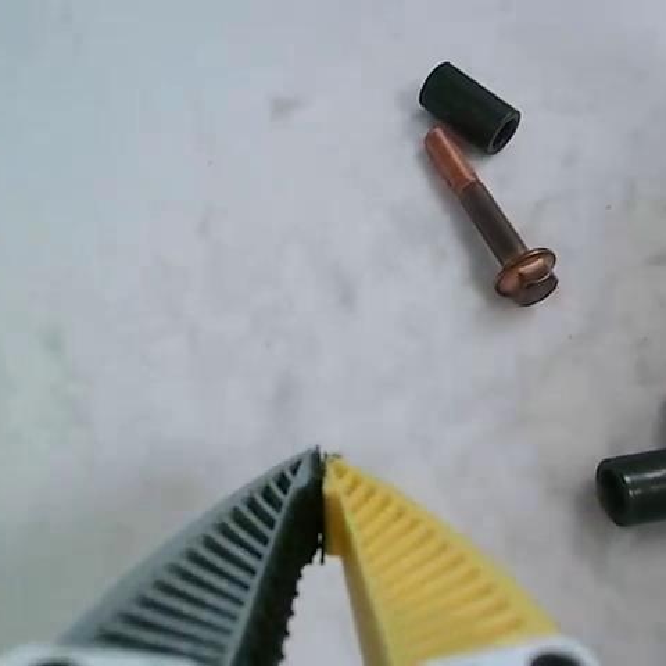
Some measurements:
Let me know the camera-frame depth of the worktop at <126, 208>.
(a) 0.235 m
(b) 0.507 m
a
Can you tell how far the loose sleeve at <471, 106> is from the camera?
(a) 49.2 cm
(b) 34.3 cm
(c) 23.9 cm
c
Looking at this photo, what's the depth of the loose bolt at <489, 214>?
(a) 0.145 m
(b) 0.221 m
b
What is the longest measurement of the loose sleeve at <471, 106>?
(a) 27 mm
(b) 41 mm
b
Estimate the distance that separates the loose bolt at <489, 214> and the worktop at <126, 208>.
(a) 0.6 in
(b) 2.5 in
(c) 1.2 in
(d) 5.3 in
d
